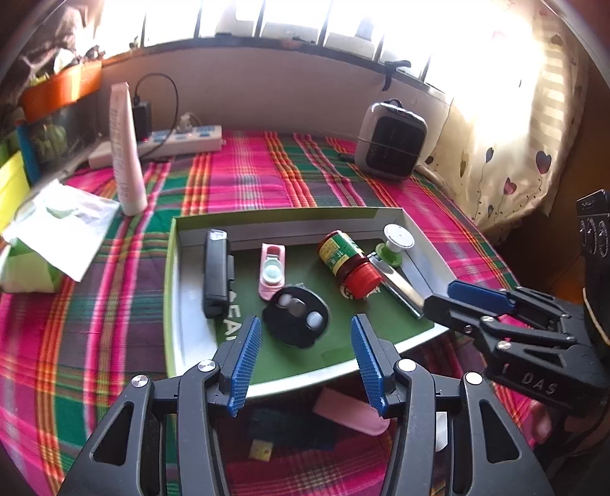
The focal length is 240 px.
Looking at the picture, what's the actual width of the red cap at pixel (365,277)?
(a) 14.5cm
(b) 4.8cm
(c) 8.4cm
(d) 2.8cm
(d)
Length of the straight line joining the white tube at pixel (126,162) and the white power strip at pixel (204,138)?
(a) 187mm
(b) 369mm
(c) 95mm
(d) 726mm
(a)
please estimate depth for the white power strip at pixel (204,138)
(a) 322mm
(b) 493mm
(a)
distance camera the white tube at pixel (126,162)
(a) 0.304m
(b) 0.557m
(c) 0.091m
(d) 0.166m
(d)
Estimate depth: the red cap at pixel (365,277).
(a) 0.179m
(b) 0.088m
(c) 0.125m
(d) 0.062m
(a)
